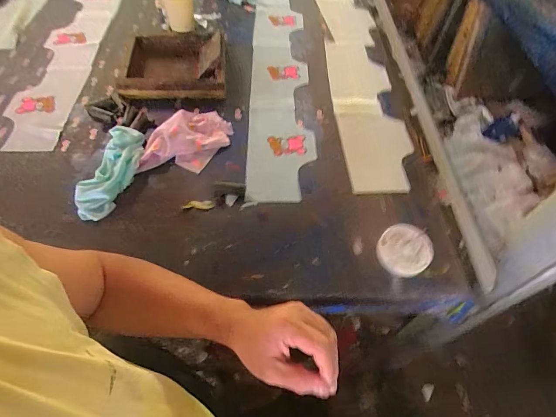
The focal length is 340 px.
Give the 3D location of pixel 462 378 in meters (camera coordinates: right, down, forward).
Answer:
(0.748, 0.691, 1.364)

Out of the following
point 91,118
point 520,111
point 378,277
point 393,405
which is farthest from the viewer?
point 520,111

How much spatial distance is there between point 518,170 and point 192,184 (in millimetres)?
1808

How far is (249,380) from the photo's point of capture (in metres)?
1.364

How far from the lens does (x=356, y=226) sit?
0.649 meters

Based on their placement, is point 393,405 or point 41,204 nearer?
point 41,204

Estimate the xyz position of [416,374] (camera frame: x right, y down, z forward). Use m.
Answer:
(0.566, 0.678, 1.370)

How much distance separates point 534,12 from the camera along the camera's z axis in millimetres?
1626

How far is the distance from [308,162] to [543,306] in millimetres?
2139

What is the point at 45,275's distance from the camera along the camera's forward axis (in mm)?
318

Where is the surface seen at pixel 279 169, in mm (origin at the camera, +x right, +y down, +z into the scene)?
(3, -87, 751)

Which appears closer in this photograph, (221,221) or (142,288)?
(142,288)

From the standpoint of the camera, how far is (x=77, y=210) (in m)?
0.648

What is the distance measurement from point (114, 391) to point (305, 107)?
71.9 cm

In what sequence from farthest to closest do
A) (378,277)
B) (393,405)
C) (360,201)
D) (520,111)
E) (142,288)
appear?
(520,111) → (393,405) → (360,201) → (378,277) → (142,288)

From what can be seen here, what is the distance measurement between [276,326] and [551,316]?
2.380 meters

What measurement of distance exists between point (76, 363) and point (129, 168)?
1.591 feet

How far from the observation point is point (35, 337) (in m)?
0.258

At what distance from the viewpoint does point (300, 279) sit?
598 mm

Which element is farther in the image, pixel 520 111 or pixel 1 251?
pixel 520 111

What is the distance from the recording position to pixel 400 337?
140.1cm

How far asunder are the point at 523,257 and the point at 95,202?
0.818 meters

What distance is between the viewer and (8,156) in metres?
0.739
